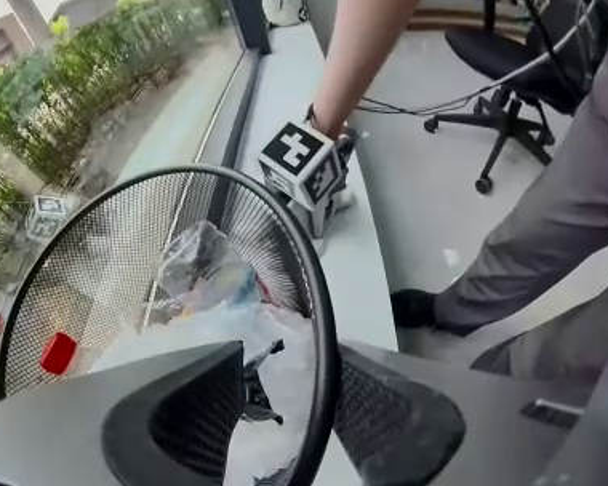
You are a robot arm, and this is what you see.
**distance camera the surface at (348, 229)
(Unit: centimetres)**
41.0 centimetres

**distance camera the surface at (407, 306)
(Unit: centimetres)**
64.0 centimetres

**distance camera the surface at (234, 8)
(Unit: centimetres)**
71.3 centimetres

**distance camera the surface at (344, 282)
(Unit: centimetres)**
36.9 centimetres

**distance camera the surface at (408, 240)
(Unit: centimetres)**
77.5 centimetres

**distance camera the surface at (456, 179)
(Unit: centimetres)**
84.7 centimetres

